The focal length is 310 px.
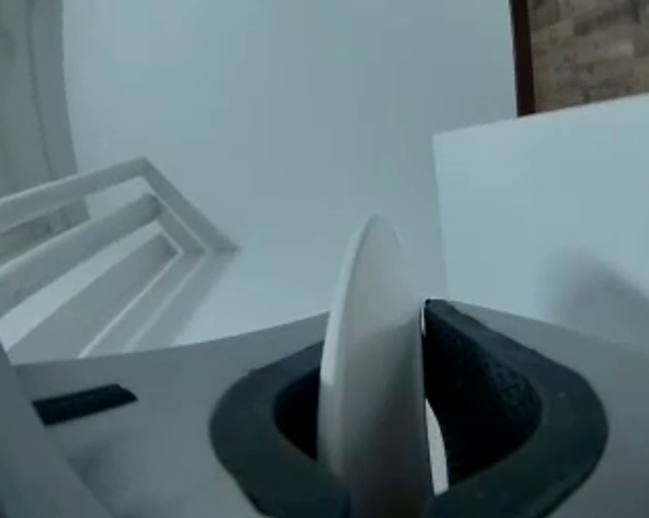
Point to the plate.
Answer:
[375, 407]

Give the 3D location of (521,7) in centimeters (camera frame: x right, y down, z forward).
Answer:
(83.9, -108.7, 88.1)

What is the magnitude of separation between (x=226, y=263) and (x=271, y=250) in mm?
230

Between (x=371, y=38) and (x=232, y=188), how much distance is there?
950 millimetres

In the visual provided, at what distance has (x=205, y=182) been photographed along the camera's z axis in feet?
4.995

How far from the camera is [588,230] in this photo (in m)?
0.117

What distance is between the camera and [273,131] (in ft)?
4.412

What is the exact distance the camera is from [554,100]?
93.5cm

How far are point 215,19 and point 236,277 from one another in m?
1.153

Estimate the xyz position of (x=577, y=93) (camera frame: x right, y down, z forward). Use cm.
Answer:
(92.8, -56.8, 78.9)

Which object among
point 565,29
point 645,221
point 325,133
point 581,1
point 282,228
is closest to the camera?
point 645,221

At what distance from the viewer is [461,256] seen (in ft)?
1.295

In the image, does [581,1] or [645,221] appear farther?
[581,1]

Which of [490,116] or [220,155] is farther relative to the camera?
[220,155]

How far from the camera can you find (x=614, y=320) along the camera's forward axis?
0.110 m

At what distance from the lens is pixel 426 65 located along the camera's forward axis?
1093mm

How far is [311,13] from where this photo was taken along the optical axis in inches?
42.10

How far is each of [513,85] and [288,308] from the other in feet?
4.395
